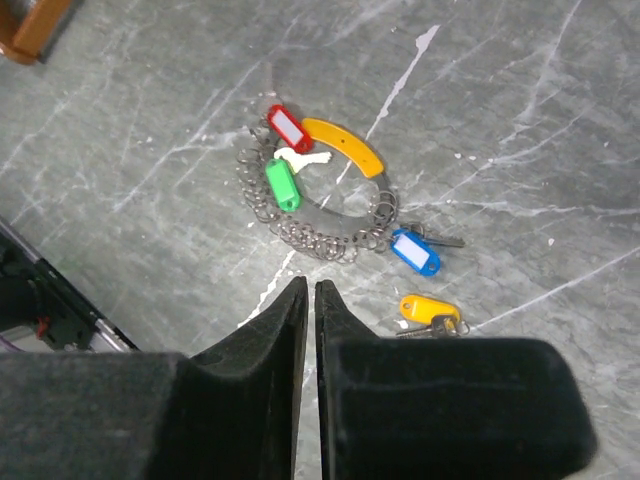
Q1. From this vantage point, how far off is the spot at (x=545, y=127), in inches?
A1. Around 11 inches.

Q2. Is distance camera to the spot at (x=312, y=20) smaller than 30 inches? Write 1 for yes and 0 for no.
A2. 1

Q3. distance from the spot at (x=514, y=272) to the spot at (x=364, y=108), in inches?
A3. Around 7 inches.

Q4. Next: the spot at (x=165, y=20) or the spot at (x=514, y=272), which is closer to the camera?
A4. The spot at (x=514, y=272).

